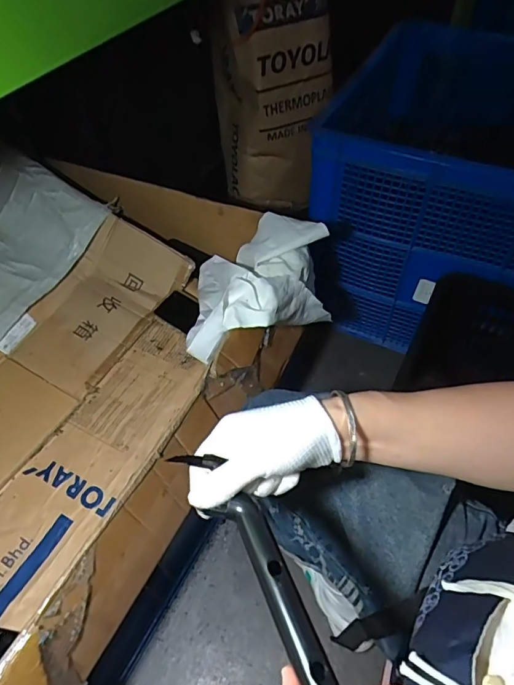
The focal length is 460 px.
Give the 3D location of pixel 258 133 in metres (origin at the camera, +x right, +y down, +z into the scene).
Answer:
(0.004, -0.490, 1.081)

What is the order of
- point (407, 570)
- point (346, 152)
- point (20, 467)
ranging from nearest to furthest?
1. point (407, 570)
2. point (20, 467)
3. point (346, 152)

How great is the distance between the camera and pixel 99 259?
35.65 inches

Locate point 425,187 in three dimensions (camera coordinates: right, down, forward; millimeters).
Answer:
(284, -262, 781)

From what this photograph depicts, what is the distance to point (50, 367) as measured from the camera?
0.810 meters

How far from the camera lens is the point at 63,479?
2.316ft

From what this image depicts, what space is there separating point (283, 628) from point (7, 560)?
1.631 feet

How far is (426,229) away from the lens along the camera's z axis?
2.782 ft

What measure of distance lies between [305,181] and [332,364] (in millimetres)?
449

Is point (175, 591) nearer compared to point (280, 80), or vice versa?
point (175, 591)

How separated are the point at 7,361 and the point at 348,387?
0.711 metres

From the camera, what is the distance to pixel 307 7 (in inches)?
38.15

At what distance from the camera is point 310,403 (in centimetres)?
36.7

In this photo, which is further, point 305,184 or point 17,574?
point 305,184

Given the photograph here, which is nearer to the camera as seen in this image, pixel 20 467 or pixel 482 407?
pixel 482 407

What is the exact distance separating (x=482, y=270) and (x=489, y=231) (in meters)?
0.086

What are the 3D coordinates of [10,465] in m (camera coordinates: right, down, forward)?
(-0.382, 0.191, 0.717)

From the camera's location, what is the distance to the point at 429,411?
36.2 cm

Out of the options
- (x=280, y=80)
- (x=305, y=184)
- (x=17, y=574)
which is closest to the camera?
(x=17, y=574)

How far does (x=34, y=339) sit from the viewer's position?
2.752 ft

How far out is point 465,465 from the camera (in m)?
0.374

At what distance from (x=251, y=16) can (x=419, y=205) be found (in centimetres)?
51.7

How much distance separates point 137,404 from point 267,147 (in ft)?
2.265
